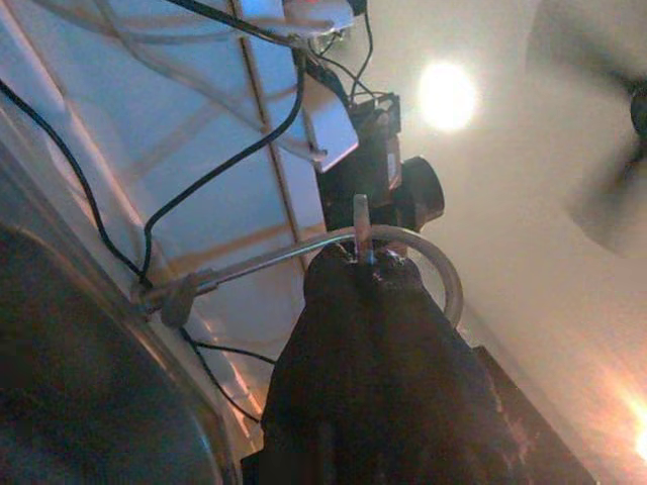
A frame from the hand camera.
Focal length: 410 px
<question>How far into the scene is the metal stem at pixel [362, 228], counting from the camera? Use metres.</question>
<answer>0.102 metres</answer>
<question>Range to point [392, 288]? Use metres.</question>
<answer>0.076 metres</answer>
<question>Point [255, 262] is how far from the camera? Use metres.</question>
<answer>0.444 metres</answer>
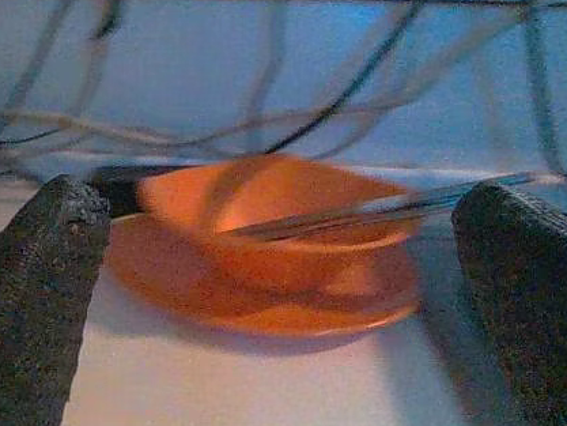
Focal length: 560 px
<question>How far into the scene is point [193, 338], counting from the camera? Use metres.</question>
<answer>0.334 metres</answer>
<question>Range to the thin metal utensil at pixel [382, 208]? Use metres.</question>
<answer>0.387 metres</answer>
<question>Point [152, 389] is how far from the camera? Use metres.</question>
<answer>0.290 metres</answer>
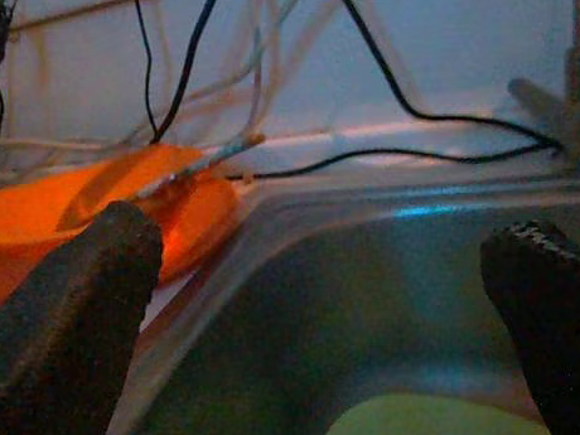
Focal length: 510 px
<question>How far into the scene is point [574, 380], counting from the camera? Use metres.</question>
<answer>0.076 metres</answer>
<question>Range to point [407, 183]? Use metres.</question>
<answer>0.417 metres</answer>
<question>Point [372, 359] is how far from the camera? Use metres.</question>
<answer>0.414 metres</answer>
